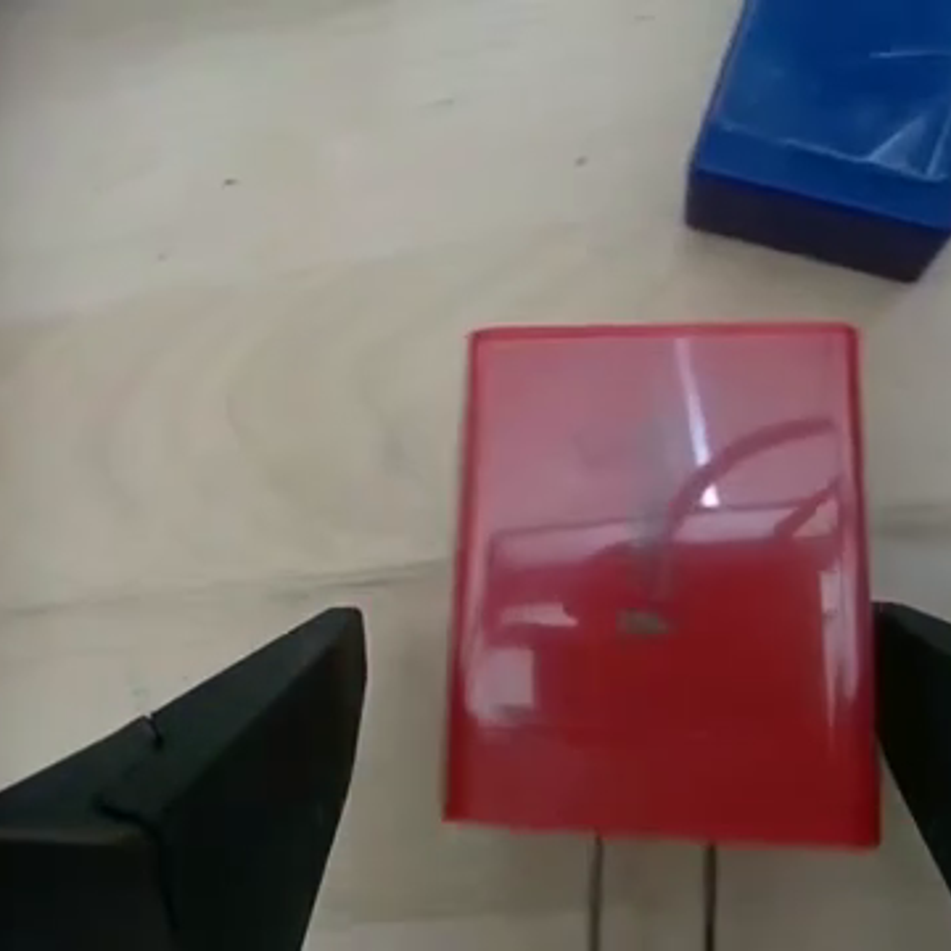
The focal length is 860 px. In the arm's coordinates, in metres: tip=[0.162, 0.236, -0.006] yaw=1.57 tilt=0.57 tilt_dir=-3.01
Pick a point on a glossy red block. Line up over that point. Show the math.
Glossy red block: at (664, 635)
Spot straight below the gripper: (606, 632)
Gap right in the image ≈ 0.007 m
Gap up in the image ≈ -0.001 m
Image right, in the arm's axes = (cos(yaw), sin(yaw)) = (cos(1.57), sin(1.57)) = (0.001, 1.000)
Image up, in the arm's axes = (-sin(yaw), cos(yaw)) = (-1.000, 0.001)
Move = gap right * image right + gap up * image up = 0.007 * (0.001, 1.000) + (-0.001) * (-1.000, 0.001) = (0.001, 0.007) m
New position = tip + move = (0.162, 0.236) + (0.001, 0.007) = (0.163, 0.243) m
Distance to move = sqrt(0.001^2 + 0.007^2) = 0.007 m
Lined up already (within 0.02 m)? 0.007 < 0.02, so yes
